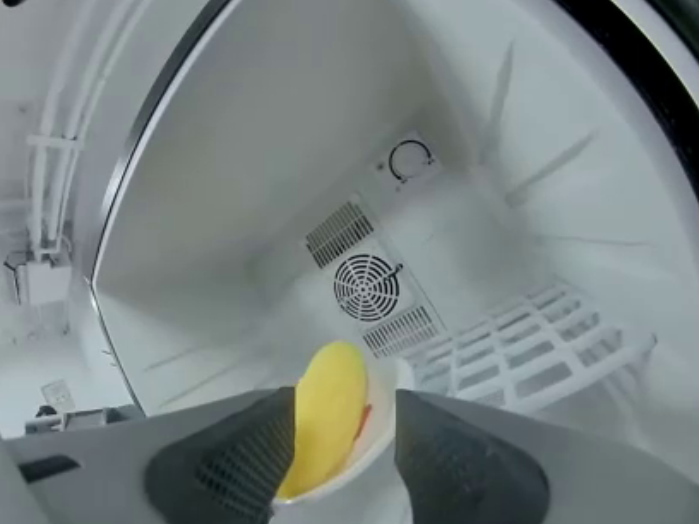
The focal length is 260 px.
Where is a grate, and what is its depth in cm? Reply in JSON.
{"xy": [346, 225], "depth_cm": 30.7}
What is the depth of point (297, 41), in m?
0.123
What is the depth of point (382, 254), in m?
0.290
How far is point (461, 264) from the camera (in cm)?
25.7
